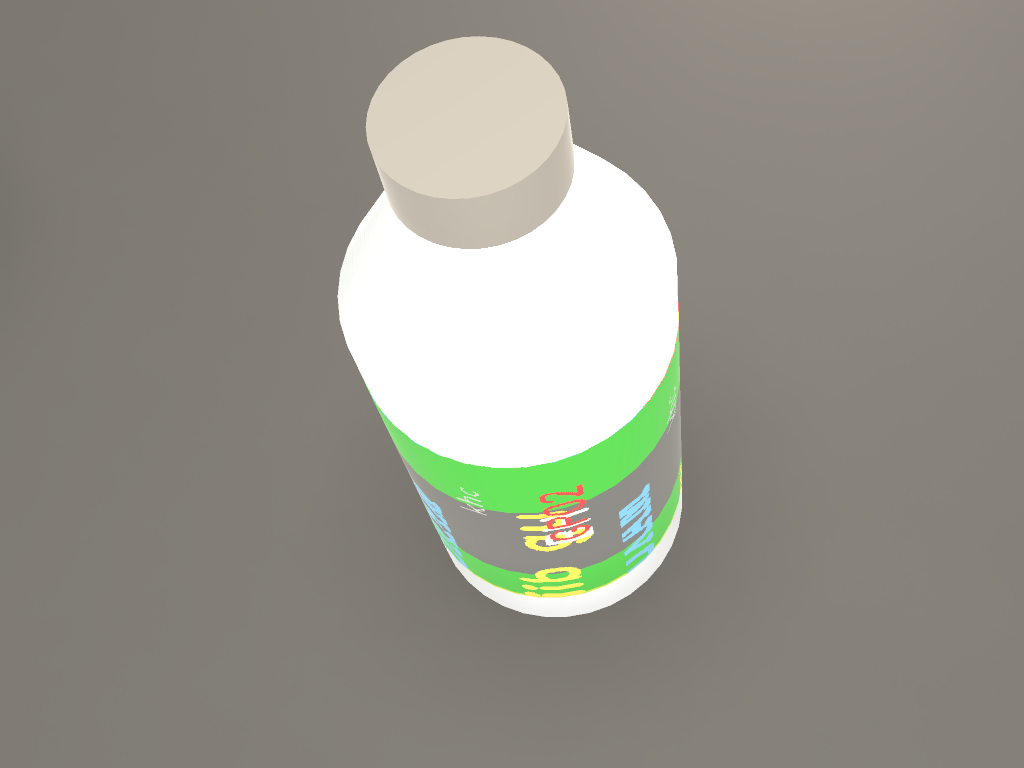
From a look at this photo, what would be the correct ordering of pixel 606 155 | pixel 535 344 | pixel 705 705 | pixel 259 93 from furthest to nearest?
pixel 259 93 → pixel 606 155 → pixel 705 705 → pixel 535 344

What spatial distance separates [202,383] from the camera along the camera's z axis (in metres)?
0.349

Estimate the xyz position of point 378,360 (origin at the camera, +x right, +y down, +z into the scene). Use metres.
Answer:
(-0.023, -0.004, 0.221)

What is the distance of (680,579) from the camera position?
308mm

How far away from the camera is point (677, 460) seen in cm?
27.9

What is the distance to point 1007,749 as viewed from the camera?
0.282 meters

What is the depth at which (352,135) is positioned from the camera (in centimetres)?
38.2

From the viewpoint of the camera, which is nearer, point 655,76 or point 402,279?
point 402,279

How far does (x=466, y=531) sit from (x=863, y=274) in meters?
0.137

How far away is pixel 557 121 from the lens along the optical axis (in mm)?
188

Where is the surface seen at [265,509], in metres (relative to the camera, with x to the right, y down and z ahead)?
(-0.063, 0.032, 0.330)

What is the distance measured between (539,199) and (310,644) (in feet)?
0.524

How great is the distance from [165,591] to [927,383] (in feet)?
0.645

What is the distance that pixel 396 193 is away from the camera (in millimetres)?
190

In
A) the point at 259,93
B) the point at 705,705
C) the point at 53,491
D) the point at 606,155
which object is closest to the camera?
the point at 705,705

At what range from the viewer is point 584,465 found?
0.769 ft

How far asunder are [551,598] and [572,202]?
120 millimetres

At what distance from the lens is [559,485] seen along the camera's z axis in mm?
238

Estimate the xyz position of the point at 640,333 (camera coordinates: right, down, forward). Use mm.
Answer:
(22, -8, 217)

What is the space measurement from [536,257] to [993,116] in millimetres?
209

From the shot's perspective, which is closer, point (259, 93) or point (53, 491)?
point (53, 491)

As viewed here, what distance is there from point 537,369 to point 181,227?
0.644 feet
